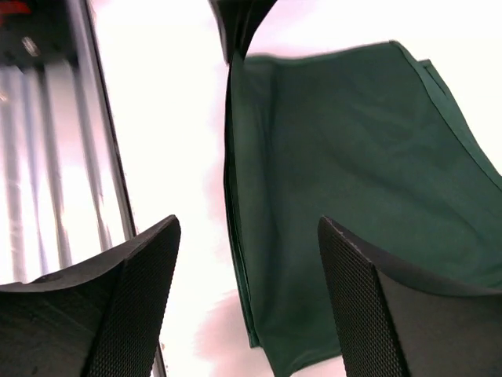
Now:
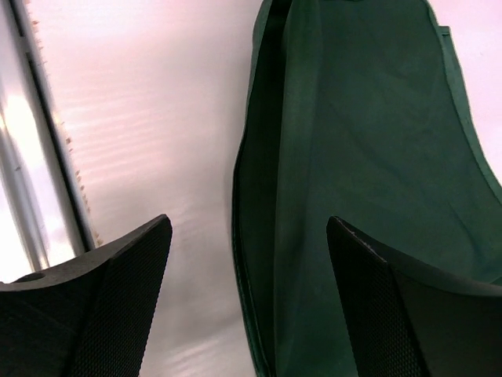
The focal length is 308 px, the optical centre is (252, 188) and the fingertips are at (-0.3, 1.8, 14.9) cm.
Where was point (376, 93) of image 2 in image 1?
[353, 120]
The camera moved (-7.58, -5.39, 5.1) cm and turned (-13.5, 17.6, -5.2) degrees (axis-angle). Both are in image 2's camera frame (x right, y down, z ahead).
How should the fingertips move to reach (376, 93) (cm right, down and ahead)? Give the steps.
Match in image 1: (353, 120)
Lens distortion: small
With the camera's turn undone = (353, 120) rotated by (13.5, -17.6, 5.2) degrees = (268, 50)
Parallax in x = 268 - 376 = -108 px
Pixels from centre = 268 - 252 = 16 px
Depth = (focal length * move right - pixels from centre * move ahead) / parallax = (308 * (-7.58) - 16 * 5.1) / (-108) = (-2334.64 - 81.6) / (-108) = -2416.24 / (-108) = 22.4 cm
Right of the camera = (x - centre x) * depth / focal length = (376 - 252) * 22.4 / 308 = 9.0 cm
Down from the camera = (y - centre y) * depth / focal length = (93 - 188) * 22.4 / 308 = -6.9 cm
Offset = (right, down, depth) - fingertips = (9.0, -6.9, 22.4) - (-0.3, 1.8, 14.9) = (9.3, -8.7, 7.5) cm
Between the fingers? no
